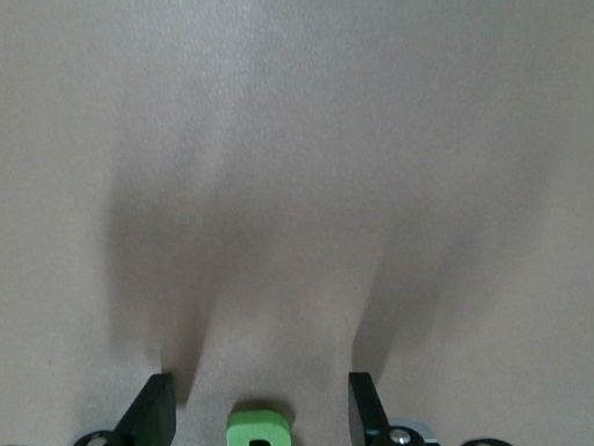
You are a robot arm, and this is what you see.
- Where along the depth axis is the spot at (290,122), counting from the camera?
- 5.8 inches or so.
- Depth to the spot at (98,327), please.
- Estimated at 6.0 inches.
- Which is nearer to the camera, would you say: the spot at (365,410) or the spot at (9,299)?
- Should be the spot at (365,410).
- Estimate the distance from the camera to the spot at (46,115).
- Approximately 5.6 inches.
- How far does the camera sit from the spot at (563,295)?
- Around 6.4 inches.
- The spot at (571,148) is how far from the camera?
- Somewhere near 6.1 inches.
